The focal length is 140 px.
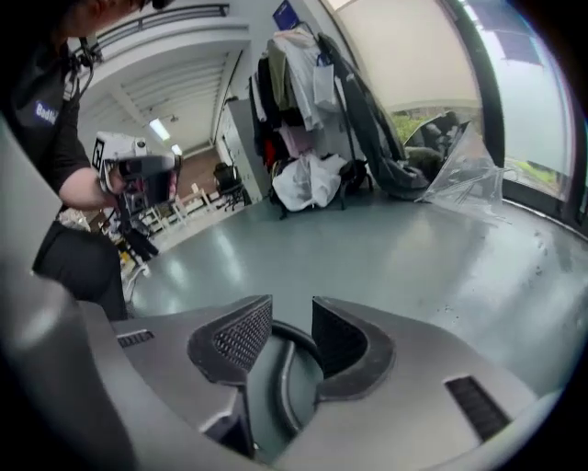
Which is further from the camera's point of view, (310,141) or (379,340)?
(310,141)

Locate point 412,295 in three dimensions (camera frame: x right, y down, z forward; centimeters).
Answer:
(35.8, 19.4, 31.2)

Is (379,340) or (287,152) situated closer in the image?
(379,340)

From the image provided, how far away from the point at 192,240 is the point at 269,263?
1112 mm

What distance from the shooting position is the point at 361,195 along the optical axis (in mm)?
1034

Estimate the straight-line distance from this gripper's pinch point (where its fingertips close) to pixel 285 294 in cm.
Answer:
40.8

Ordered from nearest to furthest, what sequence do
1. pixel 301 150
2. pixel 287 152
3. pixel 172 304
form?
1. pixel 172 304
2. pixel 301 150
3. pixel 287 152

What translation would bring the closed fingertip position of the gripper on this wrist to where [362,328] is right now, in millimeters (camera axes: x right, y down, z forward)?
(44, -2, -48)

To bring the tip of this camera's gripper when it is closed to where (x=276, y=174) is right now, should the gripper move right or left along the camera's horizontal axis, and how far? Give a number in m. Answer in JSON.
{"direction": "left", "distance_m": 0.102}

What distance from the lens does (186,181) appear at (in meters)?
4.986

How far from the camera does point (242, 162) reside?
2226 millimetres

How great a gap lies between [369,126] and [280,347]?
1.065 metres

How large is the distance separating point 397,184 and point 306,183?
60.7cm

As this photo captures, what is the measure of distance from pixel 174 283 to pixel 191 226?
3.330 meters

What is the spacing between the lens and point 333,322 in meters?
0.079

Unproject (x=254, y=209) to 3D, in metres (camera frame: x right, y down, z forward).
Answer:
(-0.416, -0.235, 1.551)

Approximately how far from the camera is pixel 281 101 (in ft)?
2.383

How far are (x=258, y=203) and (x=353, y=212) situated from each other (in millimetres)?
1209

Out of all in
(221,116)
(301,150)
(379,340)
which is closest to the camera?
(379,340)

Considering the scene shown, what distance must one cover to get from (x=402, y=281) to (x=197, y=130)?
20.276 ft

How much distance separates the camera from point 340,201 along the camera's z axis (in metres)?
1.042

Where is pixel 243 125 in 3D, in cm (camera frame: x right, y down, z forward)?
(-71.9, -157.7, 176.3)

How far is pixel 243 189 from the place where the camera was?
3.123m

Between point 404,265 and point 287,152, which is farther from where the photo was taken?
point 287,152

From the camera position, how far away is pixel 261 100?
888 millimetres

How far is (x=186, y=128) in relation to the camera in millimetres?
3232

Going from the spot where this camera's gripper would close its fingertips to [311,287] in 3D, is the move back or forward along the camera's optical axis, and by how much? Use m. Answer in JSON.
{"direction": "forward", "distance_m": 0.364}
